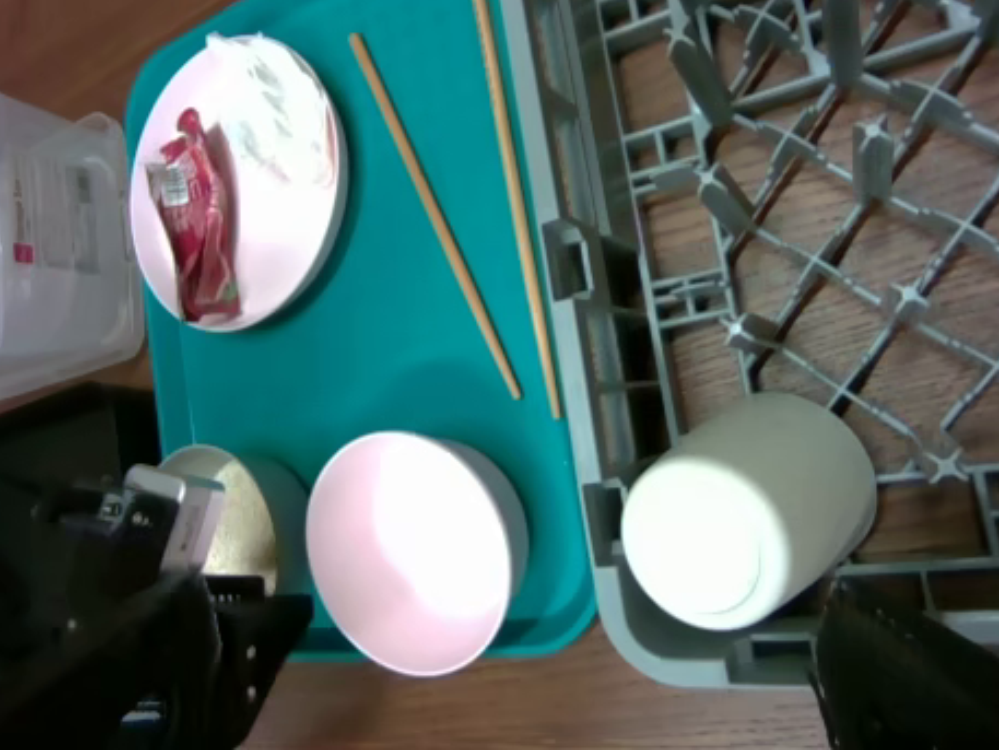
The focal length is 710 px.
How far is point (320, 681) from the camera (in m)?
0.435
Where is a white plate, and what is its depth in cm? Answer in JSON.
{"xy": [289, 213], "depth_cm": 44.2}
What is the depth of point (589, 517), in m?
0.248
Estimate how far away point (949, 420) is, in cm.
28.1
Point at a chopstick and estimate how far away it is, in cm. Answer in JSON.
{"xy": [357, 40], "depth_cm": 42.3}
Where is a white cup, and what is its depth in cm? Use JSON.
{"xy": [750, 506], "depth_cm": 21.0}
